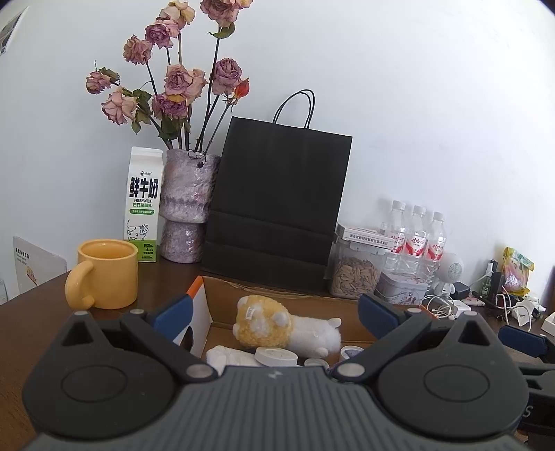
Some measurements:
Of the two, the milk carton at (143, 205) and the cap at (276, 356), which is closest to the camera? Answer in JSON. Answer: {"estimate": "cap"}
Please report the distance between the lens and the black paper bag at (278, 208). In inches, please. Answer in JSON. Answer: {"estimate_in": 19.8}
Tell me the distance between the camera and the spot at pixel (288, 139). In inches, please. Answer in JSON. Answer: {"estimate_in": 19.3}
Give the depth of the yellow mug at (108, 274) relative to the camera. In inches, please. Answer in JSON. Answer: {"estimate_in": 11.1}
Pick the farther one: the open cardboard box at (222, 288) or the spot at pixel (62, 216). Answer in JSON. Answer: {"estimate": "spot at pixel (62, 216)"}
